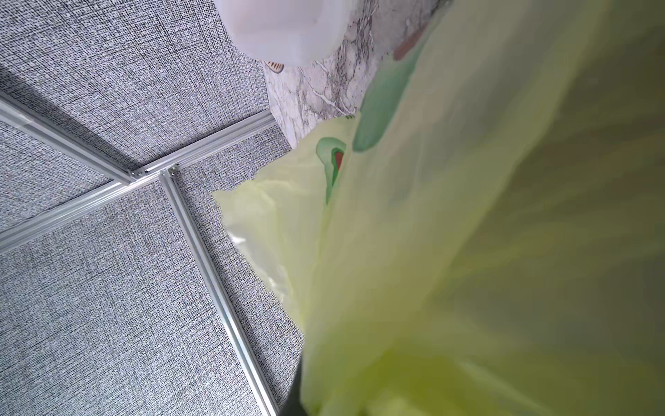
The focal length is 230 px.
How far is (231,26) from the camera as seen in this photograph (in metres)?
0.268

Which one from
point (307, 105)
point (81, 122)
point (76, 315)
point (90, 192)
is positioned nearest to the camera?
point (307, 105)

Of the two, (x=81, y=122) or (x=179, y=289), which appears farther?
(x=179, y=289)

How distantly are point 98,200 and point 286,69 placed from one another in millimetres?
684

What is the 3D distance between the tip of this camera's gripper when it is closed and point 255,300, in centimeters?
66.8

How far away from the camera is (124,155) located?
2.159ft

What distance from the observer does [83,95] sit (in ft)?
1.592

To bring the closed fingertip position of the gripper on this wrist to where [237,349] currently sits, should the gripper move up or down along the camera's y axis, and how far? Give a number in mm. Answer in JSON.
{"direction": "down", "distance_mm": 320}

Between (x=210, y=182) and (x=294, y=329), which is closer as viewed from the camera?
(x=294, y=329)

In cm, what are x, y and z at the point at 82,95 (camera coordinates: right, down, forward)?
(-50.5, -20.6, 48.4)

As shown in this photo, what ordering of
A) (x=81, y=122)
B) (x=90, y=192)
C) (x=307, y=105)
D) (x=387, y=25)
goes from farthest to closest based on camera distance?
(x=90, y=192), (x=81, y=122), (x=307, y=105), (x=387, y=25)

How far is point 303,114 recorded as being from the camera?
509 millimetres

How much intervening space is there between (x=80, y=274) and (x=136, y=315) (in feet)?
0.651

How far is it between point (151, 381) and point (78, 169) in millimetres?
549

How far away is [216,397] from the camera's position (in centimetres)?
61.5

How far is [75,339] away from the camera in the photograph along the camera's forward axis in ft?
2.011

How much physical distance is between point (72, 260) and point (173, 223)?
274mm

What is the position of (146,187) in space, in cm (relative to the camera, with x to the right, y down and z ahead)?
(-57.1, -4.4, 74.7)

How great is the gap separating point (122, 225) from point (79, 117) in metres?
0.319

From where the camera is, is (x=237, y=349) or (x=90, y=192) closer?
(x=237, y=349)

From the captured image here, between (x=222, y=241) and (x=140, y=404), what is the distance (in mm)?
418

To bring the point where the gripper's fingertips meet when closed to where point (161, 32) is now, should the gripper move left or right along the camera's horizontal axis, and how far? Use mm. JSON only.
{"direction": "left", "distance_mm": 329}

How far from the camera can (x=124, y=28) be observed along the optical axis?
1.419 feet

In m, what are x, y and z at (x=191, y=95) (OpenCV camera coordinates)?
(-0.353, -0.263, 0.620)

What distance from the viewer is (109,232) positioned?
697mm

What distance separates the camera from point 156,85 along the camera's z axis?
549mm

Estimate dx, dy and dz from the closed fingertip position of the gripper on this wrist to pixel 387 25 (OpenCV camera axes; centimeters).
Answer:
(5.6, -19.7, 11.1)
